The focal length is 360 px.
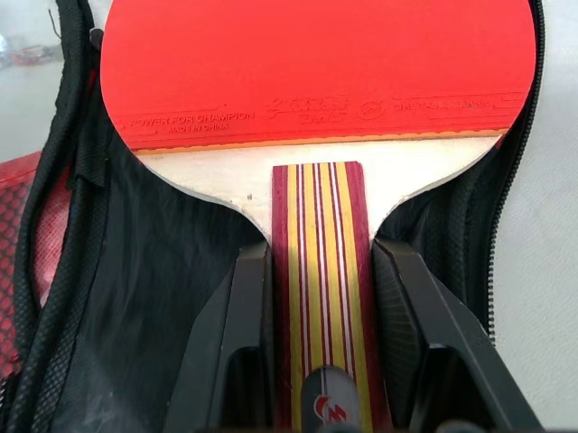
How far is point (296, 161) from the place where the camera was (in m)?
0.105

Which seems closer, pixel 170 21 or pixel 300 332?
pixel 300 332

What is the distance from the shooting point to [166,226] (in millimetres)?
127

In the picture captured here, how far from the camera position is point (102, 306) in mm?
120

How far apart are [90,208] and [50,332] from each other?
0.046 m

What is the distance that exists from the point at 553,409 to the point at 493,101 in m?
0.089

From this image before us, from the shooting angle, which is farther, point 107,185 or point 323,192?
point 107,185

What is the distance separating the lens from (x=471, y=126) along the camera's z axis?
4.15 inches

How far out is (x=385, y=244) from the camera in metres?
0.083

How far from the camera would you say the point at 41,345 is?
114 mm

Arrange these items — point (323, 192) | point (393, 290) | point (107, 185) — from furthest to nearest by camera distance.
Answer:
point (107, 185), point (323, 192), point (393, 290)

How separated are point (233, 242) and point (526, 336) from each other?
9.3 cm

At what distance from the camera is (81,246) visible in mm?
129

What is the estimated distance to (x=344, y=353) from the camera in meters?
0.076

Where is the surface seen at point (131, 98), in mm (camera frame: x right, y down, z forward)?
(-51, -39, 117)

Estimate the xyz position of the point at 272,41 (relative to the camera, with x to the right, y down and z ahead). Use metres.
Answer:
(-0.004, -0.059, 0.118)

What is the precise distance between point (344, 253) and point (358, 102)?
5.1 centimetres

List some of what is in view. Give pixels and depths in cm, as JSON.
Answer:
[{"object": "open case", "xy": [163, 271], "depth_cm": 12.2}]
